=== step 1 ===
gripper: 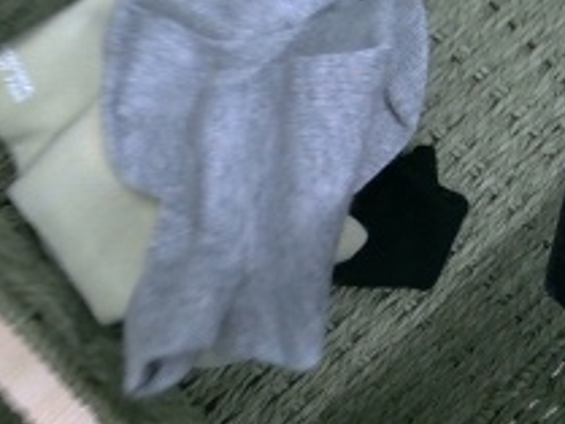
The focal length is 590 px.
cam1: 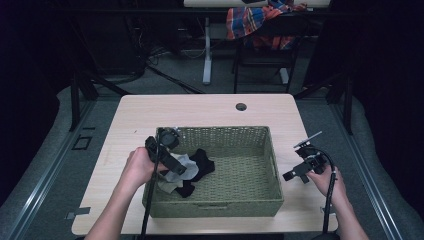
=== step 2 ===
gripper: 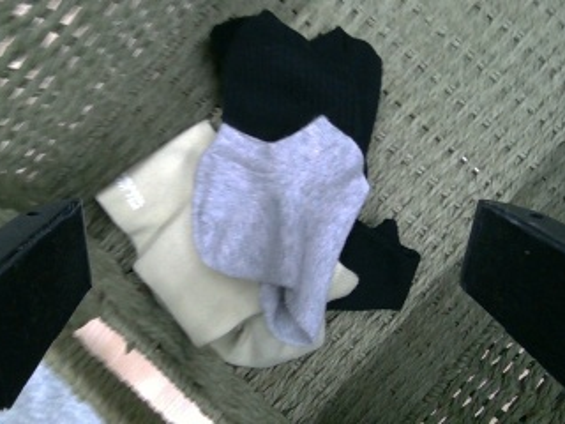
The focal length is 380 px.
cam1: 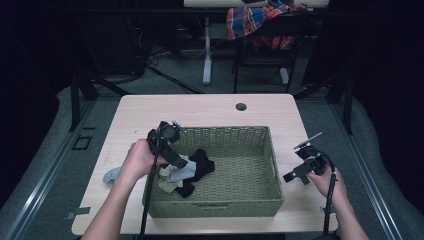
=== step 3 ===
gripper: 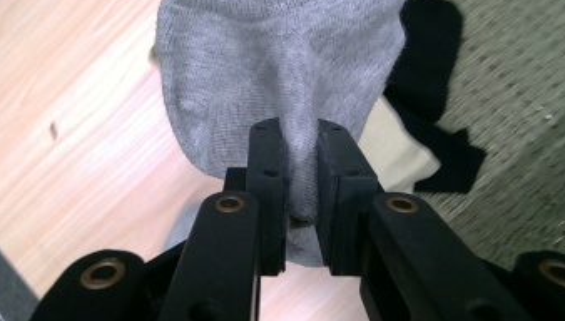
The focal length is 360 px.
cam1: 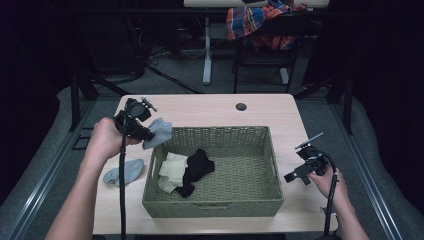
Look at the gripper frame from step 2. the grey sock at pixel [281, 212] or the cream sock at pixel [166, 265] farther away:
The cream sock
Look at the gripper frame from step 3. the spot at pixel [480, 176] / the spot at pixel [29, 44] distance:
41.4 cm
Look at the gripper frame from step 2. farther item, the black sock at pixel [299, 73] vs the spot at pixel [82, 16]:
The black sock at pixel [299, 73]
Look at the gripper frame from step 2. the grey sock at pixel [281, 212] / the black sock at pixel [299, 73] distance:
7.7 cm
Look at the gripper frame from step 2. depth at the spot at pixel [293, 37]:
20.0 cm
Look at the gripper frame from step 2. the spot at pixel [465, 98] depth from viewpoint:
23.8 cm
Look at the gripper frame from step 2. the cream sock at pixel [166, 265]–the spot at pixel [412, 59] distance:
18.6 cm
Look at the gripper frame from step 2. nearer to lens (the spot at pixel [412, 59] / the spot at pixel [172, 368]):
The spot at pixel [172, 368]
